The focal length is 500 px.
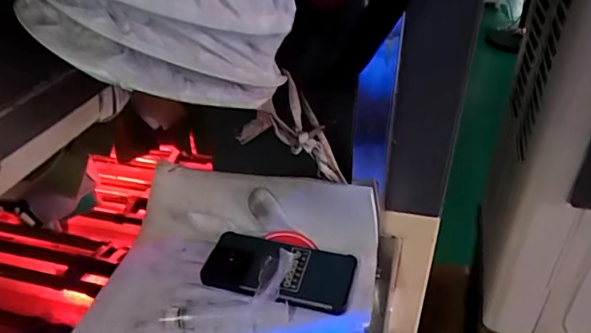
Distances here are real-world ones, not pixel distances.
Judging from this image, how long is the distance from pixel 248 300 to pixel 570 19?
49.0cm

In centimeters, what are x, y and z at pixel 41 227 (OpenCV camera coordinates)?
(-35.4, 8.5, 69.1)

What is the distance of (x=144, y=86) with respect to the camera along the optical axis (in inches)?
13.59

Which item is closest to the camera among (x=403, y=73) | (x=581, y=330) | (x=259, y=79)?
(x=259, y=79)

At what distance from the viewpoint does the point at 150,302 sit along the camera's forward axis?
0.530 m

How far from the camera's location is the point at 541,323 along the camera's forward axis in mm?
766

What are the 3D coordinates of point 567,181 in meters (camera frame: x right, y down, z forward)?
(0.344, 0.019, 0.634)

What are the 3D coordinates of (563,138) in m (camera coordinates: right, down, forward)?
(0.329, -0.034, 0.615)

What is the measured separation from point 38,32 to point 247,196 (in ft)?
1.138

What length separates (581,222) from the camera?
2.162 feet

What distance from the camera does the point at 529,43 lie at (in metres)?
0.828

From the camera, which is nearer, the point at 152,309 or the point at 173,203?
the point at 152,309

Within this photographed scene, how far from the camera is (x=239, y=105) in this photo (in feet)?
1.316

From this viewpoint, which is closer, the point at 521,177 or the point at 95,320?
the point at 95,320

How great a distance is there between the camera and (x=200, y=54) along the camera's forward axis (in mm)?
355

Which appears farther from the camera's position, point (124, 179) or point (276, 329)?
point (124, 179)

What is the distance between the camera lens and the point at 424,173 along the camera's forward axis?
598 mm

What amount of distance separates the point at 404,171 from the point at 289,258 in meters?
0.178

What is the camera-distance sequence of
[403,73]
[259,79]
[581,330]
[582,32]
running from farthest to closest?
[581,330], [582,32], [403,73], [259,79]

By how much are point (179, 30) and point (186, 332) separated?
0.313m

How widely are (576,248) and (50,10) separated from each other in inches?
26.97

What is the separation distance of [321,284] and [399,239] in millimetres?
149

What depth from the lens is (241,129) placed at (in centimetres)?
59.2
